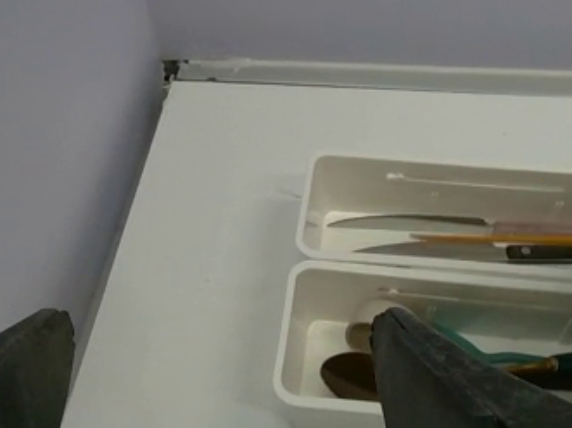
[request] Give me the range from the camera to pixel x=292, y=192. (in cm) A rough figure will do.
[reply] 55
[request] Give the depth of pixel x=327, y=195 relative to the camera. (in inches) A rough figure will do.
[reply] 20
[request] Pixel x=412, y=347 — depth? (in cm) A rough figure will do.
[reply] 12
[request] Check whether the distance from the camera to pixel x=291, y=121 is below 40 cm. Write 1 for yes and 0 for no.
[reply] 0
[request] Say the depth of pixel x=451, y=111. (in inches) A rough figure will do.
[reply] 24
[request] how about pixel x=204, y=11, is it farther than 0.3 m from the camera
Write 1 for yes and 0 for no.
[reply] 1
